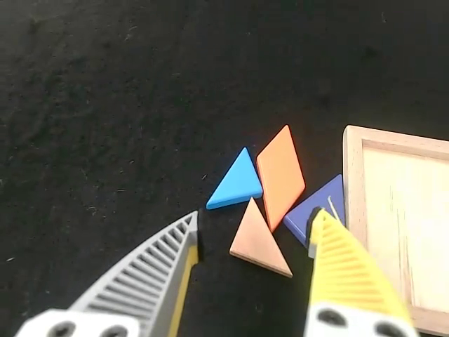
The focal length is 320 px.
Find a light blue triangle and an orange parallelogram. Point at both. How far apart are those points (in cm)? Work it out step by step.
Light blue triangle: at (235, 185), depth: about 18.7 cm
Orange parallelogram: at (280, 176), depth: about 19.1 cm
Offset across the image: about 2.8 cm
Depth offset = 19.1 - 18.7 = 0.4 cm
Straight-line distance = sqrt(offset across the image^2 + depth offset^2) = sqrt(2.8^2 + 0.4^2) = 2.8 cm
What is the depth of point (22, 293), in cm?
16.4
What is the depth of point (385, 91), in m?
0.24
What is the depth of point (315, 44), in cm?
26.4
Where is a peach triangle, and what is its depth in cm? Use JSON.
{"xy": [259, 239], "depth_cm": 17.3}
